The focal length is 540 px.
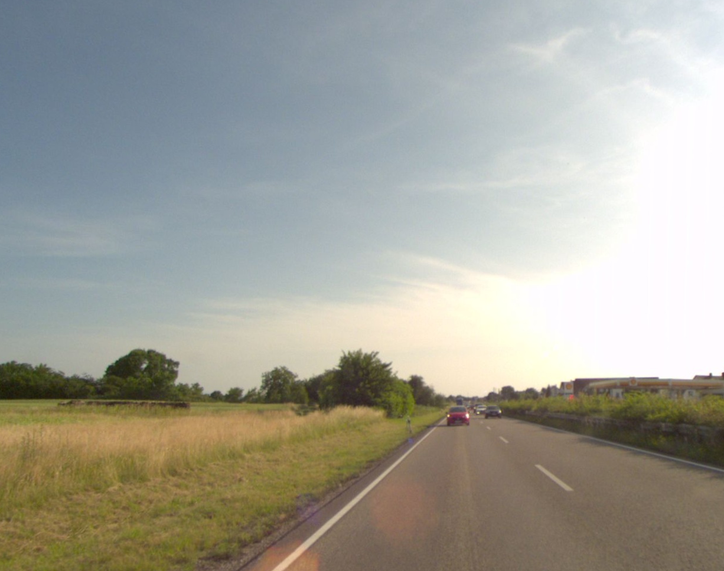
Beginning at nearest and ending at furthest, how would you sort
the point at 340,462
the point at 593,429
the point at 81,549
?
the point at 81,549 < the point at 340,462 < the point at 593,429

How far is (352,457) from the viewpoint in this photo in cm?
1724

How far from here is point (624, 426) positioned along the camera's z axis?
19.5 m

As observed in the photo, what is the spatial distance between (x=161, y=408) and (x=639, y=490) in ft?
152

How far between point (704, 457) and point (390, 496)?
794 cm

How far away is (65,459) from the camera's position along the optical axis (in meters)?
14.9

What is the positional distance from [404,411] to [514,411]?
43.5 ft

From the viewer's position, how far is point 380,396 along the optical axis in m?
54.0

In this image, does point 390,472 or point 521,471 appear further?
point 390,472

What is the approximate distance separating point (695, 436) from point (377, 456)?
9685mm

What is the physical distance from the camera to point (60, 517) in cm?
898

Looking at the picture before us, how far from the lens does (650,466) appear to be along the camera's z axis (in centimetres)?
1155

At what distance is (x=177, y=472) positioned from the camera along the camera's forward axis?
13024 millimetres

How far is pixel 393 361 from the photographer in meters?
55.4

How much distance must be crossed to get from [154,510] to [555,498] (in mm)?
7191

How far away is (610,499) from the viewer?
7811mm

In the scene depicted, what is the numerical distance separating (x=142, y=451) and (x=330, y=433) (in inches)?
505

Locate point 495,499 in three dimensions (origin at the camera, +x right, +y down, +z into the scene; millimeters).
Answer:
(2275, 3635, 8492)

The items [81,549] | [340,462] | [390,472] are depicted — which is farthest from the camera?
[340,462]

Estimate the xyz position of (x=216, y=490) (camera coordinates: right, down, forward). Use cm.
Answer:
(-323, 464, 1217)

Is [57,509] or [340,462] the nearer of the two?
[57,509]

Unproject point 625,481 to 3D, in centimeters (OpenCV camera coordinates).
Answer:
(533, 386, 962)

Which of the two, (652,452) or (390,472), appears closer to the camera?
(390,472)
